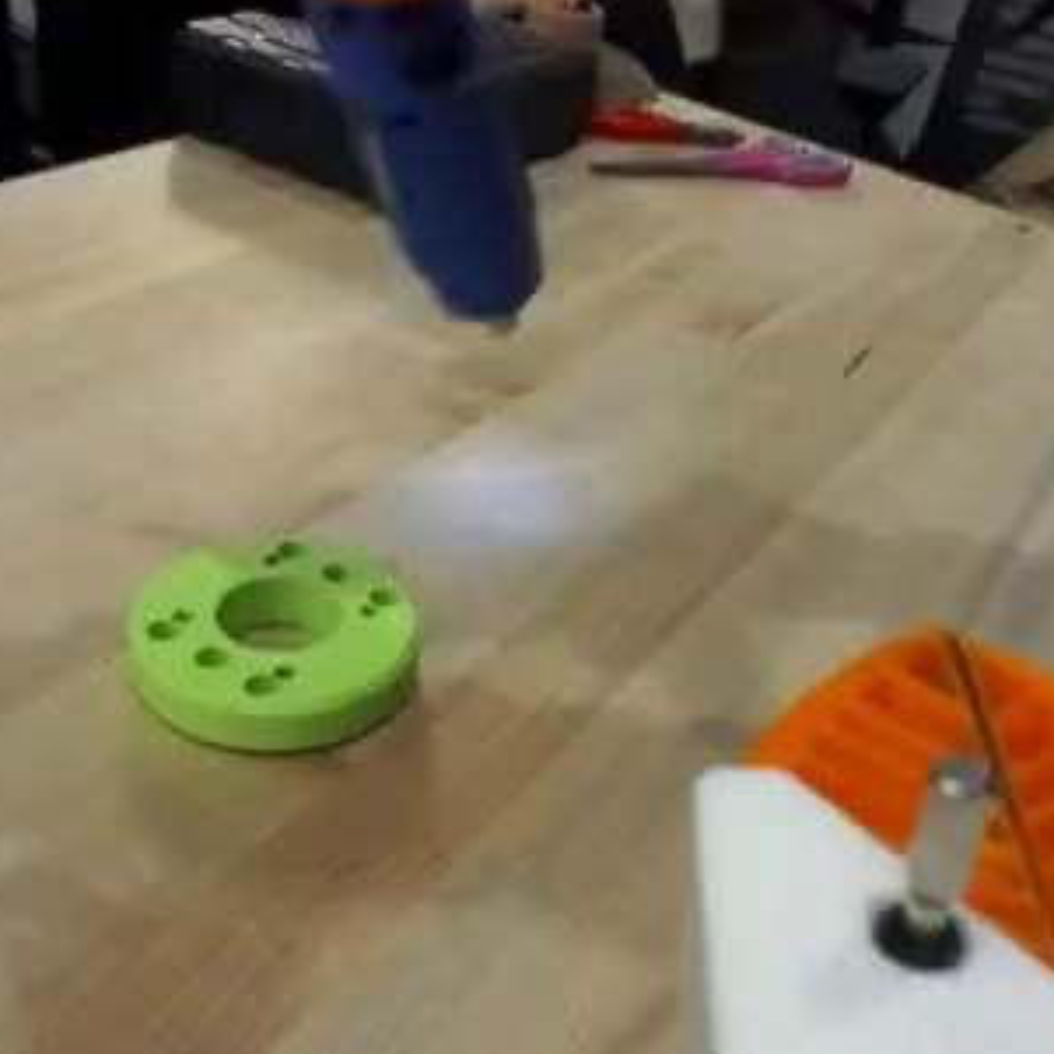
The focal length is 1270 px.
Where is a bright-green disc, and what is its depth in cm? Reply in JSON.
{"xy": [271, 632], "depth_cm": 42.0}
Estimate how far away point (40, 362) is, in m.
0.533
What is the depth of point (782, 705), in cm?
44.4
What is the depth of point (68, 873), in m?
0.335
